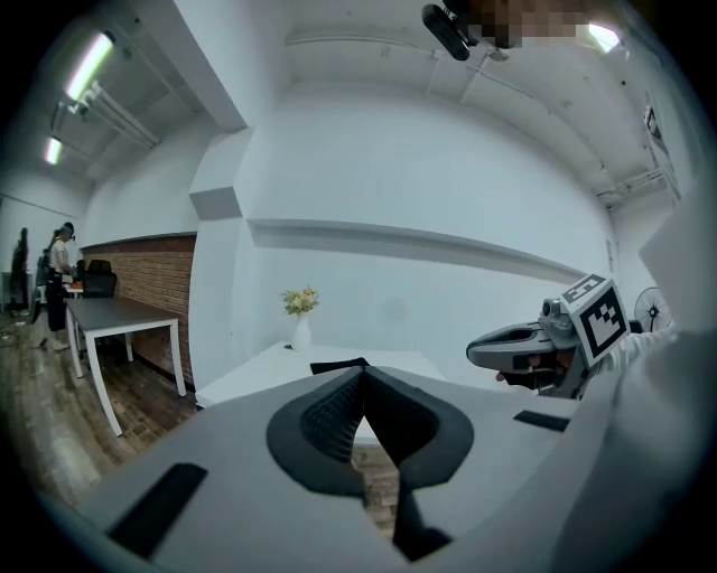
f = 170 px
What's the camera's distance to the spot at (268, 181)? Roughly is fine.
around 0.95 m
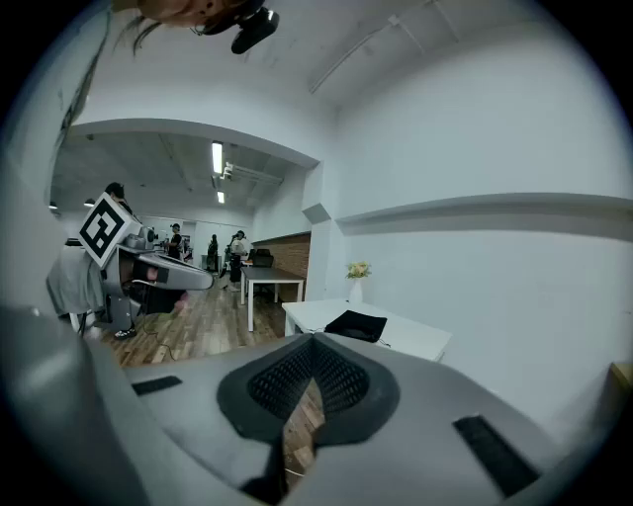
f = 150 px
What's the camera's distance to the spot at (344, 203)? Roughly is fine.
around 1.40 m
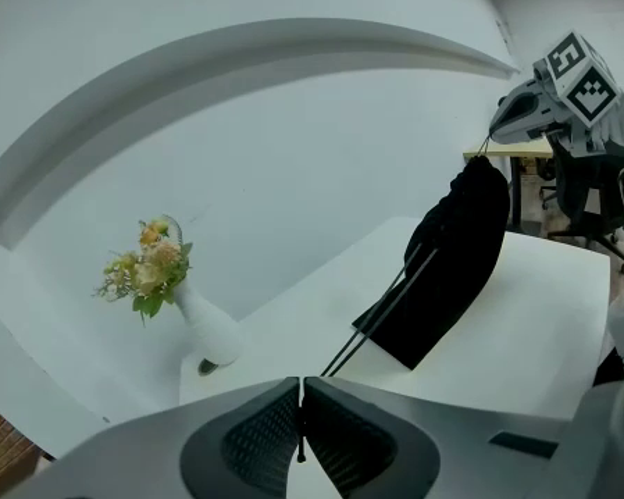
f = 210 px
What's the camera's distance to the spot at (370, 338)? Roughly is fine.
around 0.32 m
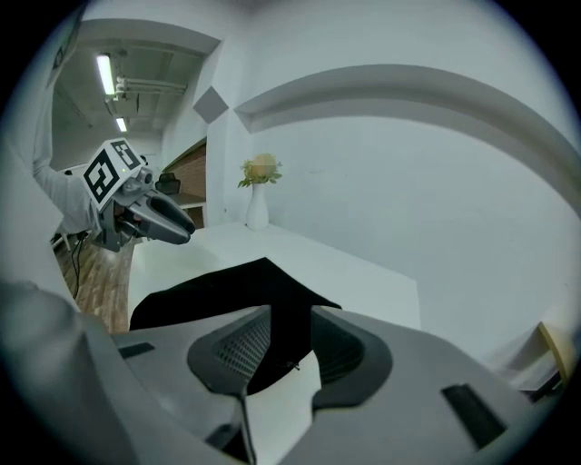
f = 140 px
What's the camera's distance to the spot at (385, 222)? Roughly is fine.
around 0.53 m
